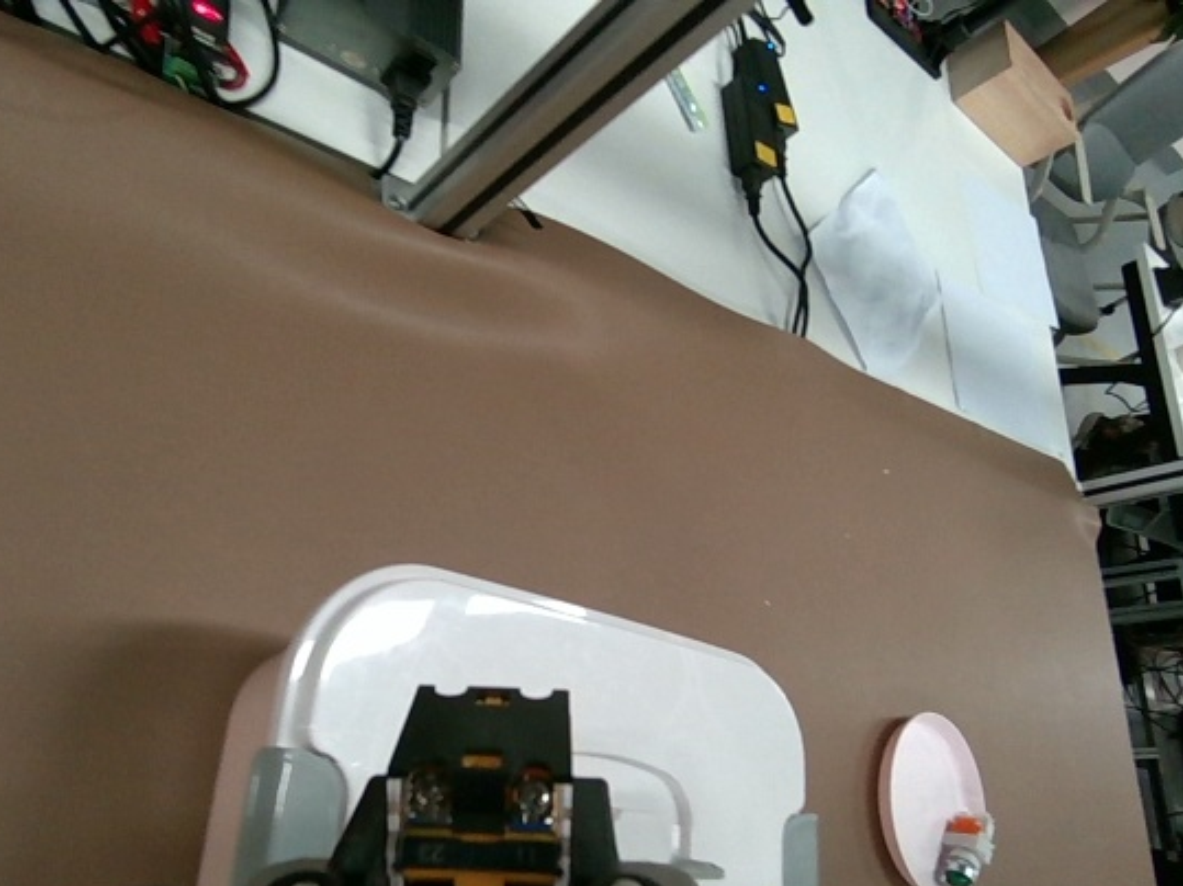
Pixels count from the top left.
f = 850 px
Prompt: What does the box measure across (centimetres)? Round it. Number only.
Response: 14

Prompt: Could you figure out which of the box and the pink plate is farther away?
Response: box

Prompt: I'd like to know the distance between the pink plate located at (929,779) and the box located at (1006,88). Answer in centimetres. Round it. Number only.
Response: 111

